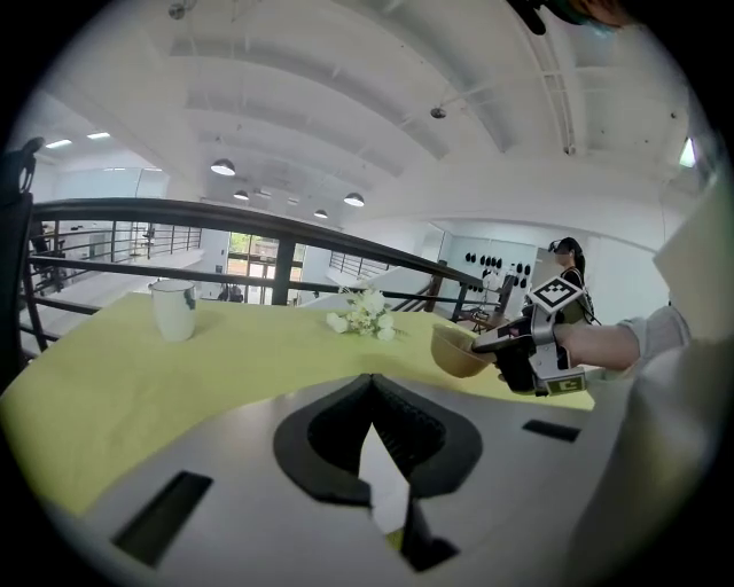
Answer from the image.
1. How far are pixel (385,205) and the bowl @ (455,353) from each other?
4.96 meters.
2. Camera-to-pixel (297,182) range?
4.76 meters.
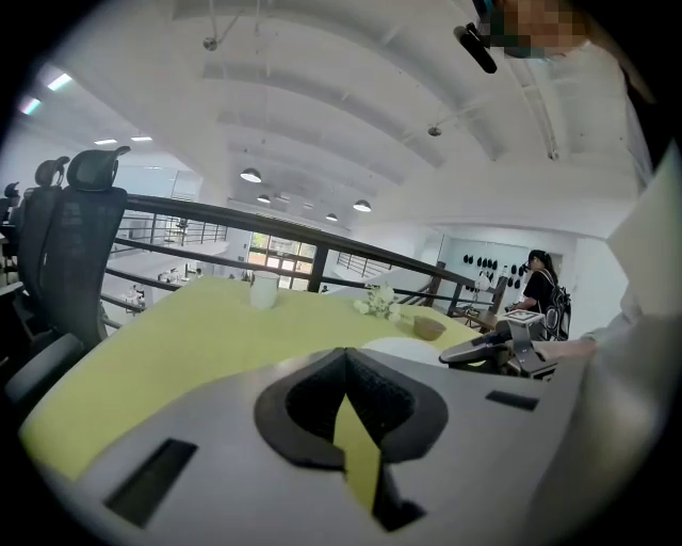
3. How far are pixel (406,334) and pixel (209,338) from each other?
0.51 meters.
4. Camera-to-dark railing @ (268,223) range?
0.64 meters.
